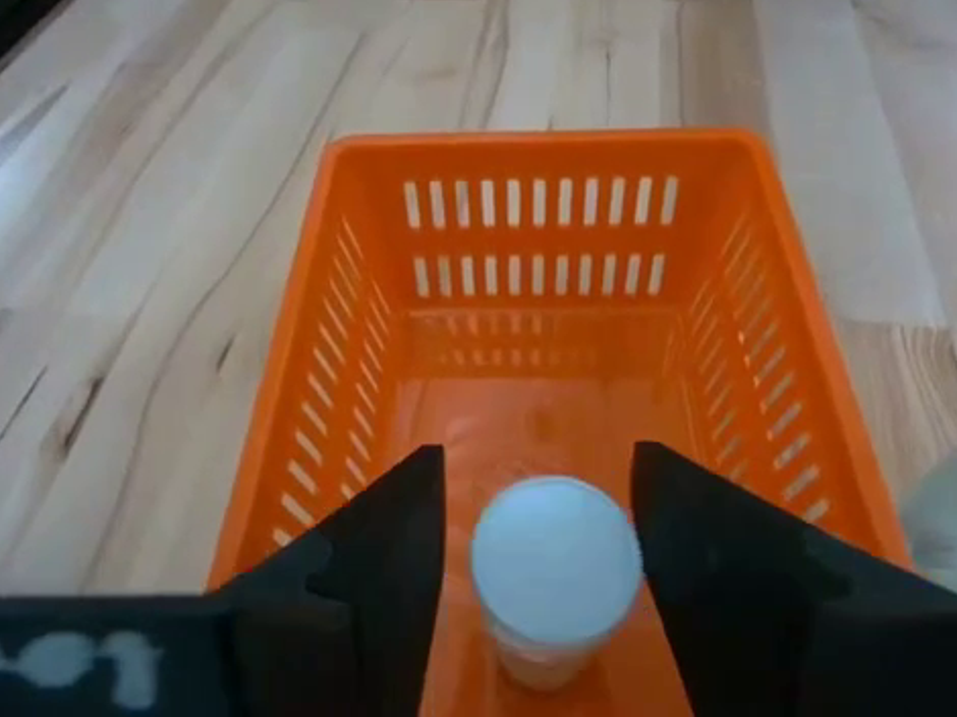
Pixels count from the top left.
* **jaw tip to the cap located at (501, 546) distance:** 2.7 cm.
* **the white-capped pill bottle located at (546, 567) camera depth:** 8.3 cm.
